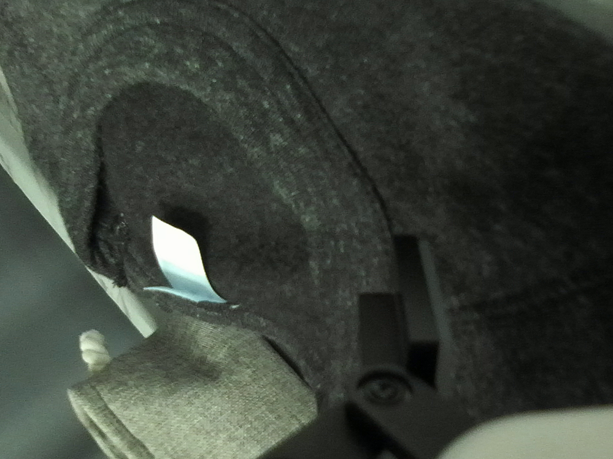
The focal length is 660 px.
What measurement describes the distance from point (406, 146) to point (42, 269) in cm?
68.9

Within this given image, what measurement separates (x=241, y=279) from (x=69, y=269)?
614 mm

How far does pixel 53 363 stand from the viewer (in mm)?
726

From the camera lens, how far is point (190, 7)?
0.175 meters

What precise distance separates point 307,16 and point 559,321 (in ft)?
0.298

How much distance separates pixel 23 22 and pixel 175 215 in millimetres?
84

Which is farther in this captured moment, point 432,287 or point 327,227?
point 327,227

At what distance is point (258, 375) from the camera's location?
1.362 ft

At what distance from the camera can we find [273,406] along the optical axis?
0.405m

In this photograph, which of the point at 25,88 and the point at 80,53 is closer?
the point at 80,53

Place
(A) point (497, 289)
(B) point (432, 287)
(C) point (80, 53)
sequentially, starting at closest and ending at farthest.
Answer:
(B) point (432, 287) → (A) point (497, 289) → (C) point (80, 53)

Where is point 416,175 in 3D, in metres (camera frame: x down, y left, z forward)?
(-0.012, -0.025, 0.150)

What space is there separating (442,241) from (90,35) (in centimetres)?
12.6

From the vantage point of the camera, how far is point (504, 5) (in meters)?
0.145

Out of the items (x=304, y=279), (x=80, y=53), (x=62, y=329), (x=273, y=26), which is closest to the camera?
(x=273, y=26)

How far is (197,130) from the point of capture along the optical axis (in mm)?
187

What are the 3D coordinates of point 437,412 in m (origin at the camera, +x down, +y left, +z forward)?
(0.027, -0.019, 0.094)

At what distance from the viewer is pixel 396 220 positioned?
0.517 feet

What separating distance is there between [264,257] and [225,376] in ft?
0.774

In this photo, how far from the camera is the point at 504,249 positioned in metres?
0.139

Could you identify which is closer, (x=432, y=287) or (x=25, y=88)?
(x=432, y=287)

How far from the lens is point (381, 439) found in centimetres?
9.3

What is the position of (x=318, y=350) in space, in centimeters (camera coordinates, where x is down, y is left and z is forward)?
(3.8, -0.4, 20.4)
